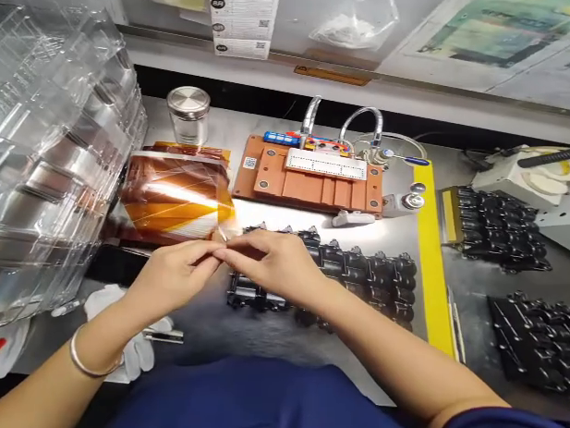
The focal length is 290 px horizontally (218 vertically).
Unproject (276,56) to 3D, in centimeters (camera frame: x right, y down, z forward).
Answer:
(-1.2, -37.8, 46.8)

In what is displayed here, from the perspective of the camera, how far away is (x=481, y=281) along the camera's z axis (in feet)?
2.474

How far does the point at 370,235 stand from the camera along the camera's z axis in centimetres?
149.3

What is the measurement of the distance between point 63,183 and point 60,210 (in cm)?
4.4

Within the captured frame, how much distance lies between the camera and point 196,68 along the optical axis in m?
0.480

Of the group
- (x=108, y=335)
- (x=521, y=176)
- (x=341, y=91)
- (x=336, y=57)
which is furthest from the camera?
(x=521, y=176)

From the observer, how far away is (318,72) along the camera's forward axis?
19.53 inches

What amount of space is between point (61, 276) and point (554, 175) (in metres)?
1.012

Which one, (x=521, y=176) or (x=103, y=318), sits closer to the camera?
(x=103, y=318)

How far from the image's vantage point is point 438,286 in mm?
718

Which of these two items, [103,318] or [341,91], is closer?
[103,318]

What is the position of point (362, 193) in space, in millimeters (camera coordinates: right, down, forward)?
(158, -59, 626)

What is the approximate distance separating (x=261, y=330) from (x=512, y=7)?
29.14 inches

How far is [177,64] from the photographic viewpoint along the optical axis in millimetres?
469

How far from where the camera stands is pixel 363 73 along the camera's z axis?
1.626 feet

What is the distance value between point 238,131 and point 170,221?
0.325 m

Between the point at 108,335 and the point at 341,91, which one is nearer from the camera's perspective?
the point at 108,335

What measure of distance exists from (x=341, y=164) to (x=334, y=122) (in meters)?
0.152

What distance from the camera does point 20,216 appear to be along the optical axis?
0.902 ft

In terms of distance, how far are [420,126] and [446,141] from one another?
12.7cm

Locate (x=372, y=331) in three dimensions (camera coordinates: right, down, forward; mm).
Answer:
(79, 141, 329)

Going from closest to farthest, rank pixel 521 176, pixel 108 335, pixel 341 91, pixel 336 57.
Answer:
pixel 108 335, pixel 336 57, pixel 341 91, pixel 521 176

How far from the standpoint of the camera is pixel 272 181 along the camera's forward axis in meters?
0.573
